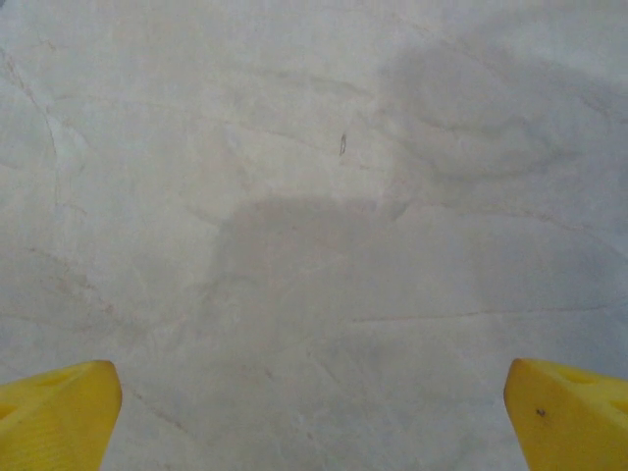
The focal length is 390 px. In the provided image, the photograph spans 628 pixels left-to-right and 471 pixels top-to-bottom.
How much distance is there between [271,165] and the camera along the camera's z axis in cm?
18.3

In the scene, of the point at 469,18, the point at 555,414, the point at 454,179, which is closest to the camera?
the point at 555,414

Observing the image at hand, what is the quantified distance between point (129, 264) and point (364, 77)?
0.14 metres

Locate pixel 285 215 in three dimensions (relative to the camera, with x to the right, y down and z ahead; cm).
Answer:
(-1.1, -1.0, 17.5)

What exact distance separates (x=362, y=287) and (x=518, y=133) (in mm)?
103

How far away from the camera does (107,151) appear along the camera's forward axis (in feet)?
0.63

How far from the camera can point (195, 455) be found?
0.15 meters

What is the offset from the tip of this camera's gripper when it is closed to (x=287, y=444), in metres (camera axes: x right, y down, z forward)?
(-0.009, 0.044, 0.054)

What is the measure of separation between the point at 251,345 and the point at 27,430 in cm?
9.8

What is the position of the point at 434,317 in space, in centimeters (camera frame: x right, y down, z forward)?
(5.1, 3.3, 15.6)

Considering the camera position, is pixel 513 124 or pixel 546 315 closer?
pixel 546 315

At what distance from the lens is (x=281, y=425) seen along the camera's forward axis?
0.15 metres

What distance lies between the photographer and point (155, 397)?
156 millimetres

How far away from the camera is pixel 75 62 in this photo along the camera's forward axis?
21.2cm

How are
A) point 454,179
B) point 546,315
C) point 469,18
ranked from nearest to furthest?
1. point 546,315
2. point 454,179
3. point 469,18

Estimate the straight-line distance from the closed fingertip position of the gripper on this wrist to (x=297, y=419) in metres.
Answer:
0.07

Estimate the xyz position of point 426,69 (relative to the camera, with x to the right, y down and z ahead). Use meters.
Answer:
(0.059, -0.084, 0.191)

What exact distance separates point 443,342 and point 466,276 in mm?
29

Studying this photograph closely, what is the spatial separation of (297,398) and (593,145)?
170 millimetres

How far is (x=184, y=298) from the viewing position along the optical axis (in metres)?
0.17

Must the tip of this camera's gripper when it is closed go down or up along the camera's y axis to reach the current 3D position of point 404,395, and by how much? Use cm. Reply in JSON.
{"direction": "down", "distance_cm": 2.6}

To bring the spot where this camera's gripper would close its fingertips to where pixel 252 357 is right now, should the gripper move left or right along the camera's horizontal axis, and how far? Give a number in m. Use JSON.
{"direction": "left", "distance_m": 0.024}

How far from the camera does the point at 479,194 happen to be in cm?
17.0

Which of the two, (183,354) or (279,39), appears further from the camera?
(279,39)

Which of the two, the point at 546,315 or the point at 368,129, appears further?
the point at 368,129

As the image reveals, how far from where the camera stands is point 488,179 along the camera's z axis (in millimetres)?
172

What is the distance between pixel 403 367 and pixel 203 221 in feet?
0.35
